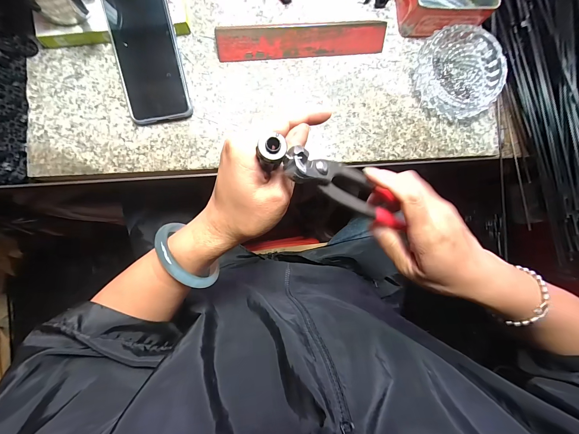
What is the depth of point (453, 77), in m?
0.339
